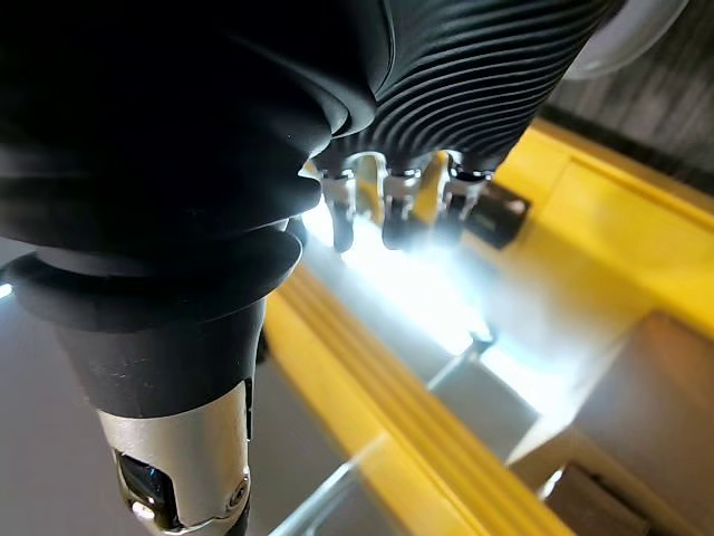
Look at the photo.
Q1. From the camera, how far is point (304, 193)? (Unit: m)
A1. about 0.066 metres

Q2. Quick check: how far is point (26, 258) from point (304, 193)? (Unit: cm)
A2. about 4.6 centimetres

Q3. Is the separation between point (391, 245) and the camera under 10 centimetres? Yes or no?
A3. no

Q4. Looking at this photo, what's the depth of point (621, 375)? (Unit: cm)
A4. about 48.5 centimetres

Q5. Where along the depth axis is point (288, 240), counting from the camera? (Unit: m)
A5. about 0.066 metres

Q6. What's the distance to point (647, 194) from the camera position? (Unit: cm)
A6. about 46.1 centimetres

